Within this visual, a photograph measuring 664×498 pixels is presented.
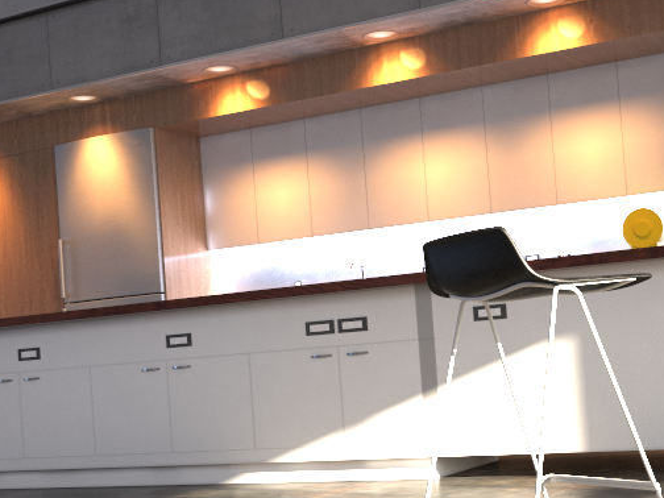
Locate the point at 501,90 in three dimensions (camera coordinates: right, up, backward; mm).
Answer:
(1177, 1101, -8131)

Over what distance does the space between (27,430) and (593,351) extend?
3.31m

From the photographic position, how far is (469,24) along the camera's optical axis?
7.67 meters

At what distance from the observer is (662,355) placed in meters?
4.84

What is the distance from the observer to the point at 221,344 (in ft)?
19.6

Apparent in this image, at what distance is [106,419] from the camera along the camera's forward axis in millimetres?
6328

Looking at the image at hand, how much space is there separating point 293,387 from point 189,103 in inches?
143

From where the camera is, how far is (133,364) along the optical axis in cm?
625

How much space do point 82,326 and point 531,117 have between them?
3.41 meters

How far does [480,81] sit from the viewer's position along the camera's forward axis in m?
8.05

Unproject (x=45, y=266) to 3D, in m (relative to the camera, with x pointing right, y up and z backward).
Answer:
(-2.26, -0.15, -9.43)

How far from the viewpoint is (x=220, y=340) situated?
5.98 metres

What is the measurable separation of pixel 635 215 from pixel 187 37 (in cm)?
328

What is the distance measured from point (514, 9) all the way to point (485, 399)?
3120mm

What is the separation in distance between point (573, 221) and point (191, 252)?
2.98 metres

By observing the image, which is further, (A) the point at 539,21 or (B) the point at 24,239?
(B) the point at 24,239

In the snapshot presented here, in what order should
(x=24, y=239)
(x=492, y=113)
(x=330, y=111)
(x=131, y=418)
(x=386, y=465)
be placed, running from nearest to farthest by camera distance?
(x=386, y=465) < (x=131, y=418) < (x=492, y=113) < (x=330, y=111) < (x=24, y=239)

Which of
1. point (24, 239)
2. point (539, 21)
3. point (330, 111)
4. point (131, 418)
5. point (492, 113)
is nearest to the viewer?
point (131, 418)

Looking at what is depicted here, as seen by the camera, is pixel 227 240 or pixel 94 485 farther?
pixel 227 240

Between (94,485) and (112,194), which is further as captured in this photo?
(112,194)

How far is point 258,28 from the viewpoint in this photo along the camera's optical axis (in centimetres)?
791

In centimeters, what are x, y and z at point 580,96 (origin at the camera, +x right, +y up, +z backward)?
(167, 102, -784)

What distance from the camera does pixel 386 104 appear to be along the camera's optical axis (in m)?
8.58
